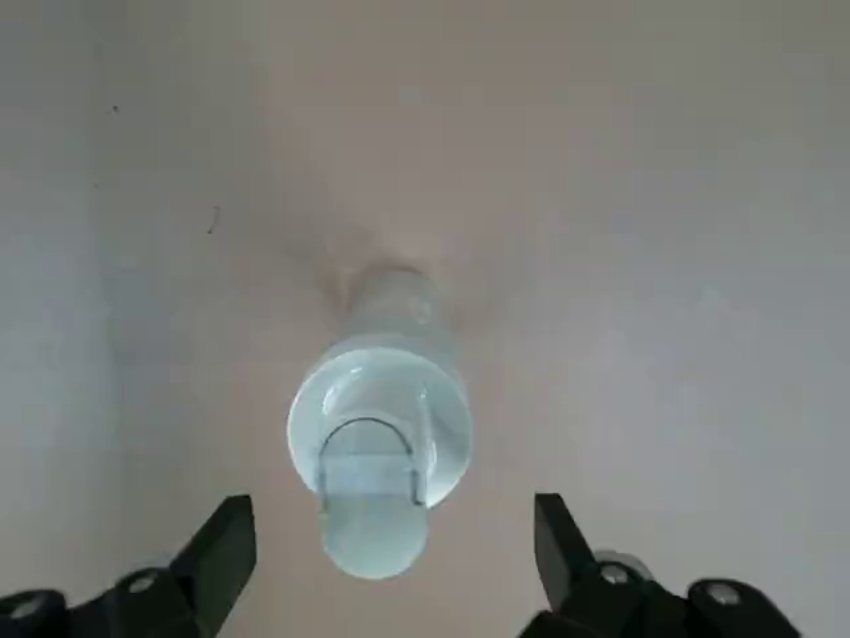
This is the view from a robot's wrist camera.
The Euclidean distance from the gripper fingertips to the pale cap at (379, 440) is 3.1 centimetres.
